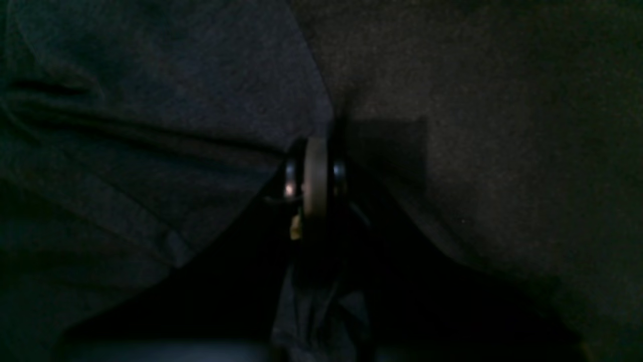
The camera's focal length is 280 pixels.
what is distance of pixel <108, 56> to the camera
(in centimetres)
10.8 centimetres
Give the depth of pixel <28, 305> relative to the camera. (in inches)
5.8 inches
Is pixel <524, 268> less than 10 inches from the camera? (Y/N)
Y
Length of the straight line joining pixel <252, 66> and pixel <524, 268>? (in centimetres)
14.5 centimetres
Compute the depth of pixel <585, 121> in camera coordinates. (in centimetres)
10.4 centimetres
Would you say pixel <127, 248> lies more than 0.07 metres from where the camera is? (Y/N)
Y
